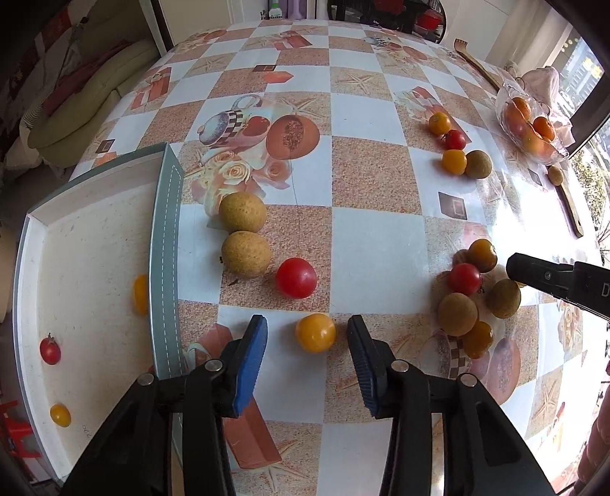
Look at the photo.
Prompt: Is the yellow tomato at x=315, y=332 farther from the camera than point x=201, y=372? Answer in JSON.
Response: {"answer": true}

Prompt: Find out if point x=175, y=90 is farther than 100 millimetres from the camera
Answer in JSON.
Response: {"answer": true}

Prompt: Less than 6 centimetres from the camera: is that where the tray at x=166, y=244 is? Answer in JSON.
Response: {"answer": false}

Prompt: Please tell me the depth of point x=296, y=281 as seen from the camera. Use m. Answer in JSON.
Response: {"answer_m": 0.12}

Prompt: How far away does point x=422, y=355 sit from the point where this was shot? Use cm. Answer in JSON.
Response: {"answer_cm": 12}

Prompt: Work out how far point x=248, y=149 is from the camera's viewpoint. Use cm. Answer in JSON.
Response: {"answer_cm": 16}

